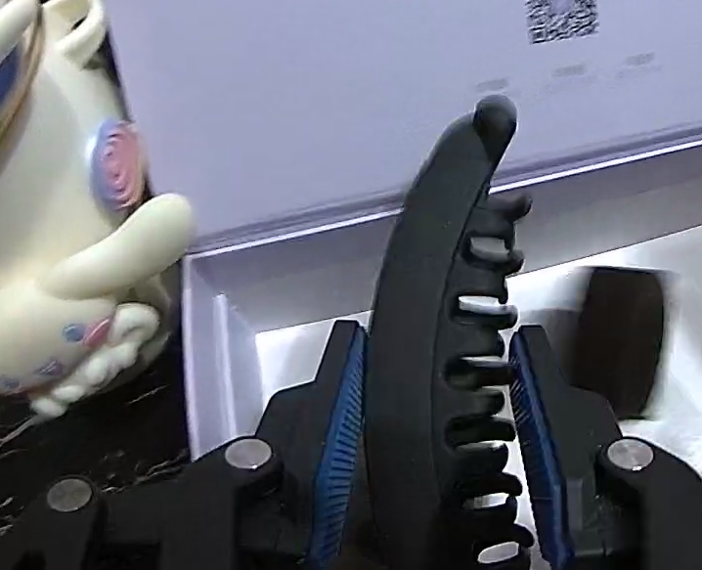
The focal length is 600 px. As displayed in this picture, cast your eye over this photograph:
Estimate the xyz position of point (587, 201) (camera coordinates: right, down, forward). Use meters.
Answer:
(0.069, -0.023, 0.166)

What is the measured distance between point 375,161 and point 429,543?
0.299ft

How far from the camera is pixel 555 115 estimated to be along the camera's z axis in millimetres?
144

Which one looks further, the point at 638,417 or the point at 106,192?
the point at 638,417

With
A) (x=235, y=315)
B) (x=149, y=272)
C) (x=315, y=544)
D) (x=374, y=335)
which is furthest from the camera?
(x=235, y=315)

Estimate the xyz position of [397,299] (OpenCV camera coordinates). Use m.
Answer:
(0.009, 0.003, 0.117)

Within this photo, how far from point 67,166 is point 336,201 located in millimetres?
68

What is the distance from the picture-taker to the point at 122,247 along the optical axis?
0.421 ft

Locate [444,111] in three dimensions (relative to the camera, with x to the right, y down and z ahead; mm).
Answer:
(23, -43, 142)

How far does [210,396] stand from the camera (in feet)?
0.495

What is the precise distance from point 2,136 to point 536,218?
0.467ft

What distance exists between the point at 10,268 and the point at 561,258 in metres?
0.165

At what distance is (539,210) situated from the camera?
165 millimetres

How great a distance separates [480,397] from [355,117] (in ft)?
0.241

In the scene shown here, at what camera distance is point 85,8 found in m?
0.132

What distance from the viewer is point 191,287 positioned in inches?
6.16

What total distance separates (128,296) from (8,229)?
1.44 inches

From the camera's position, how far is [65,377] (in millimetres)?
142

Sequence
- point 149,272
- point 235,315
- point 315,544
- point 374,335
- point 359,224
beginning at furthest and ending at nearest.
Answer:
point 235,315 → point 359,224 → point 149,272 → point 374,335 → point 315,544

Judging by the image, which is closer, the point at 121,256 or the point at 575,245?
the point at 121,256

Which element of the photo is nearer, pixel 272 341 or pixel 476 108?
pixel 476 108

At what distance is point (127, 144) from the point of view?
138 millimetres

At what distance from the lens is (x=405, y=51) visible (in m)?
0.135
